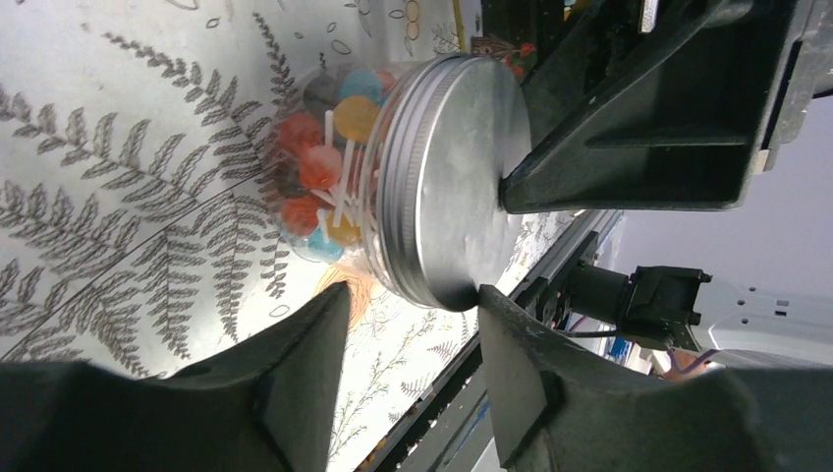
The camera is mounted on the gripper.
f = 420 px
Query: Is the jar within 110 mm of the gripper's fingertips, taking the shortest straight path?
Result: yes
Query: which direction should the gripper slide sideways so it gets closer to the round lid?
Result: right
Query: Does the gripper overshoot the round lid with its fingertips when it advances 50 mm in its pointing direction?
Result: yes
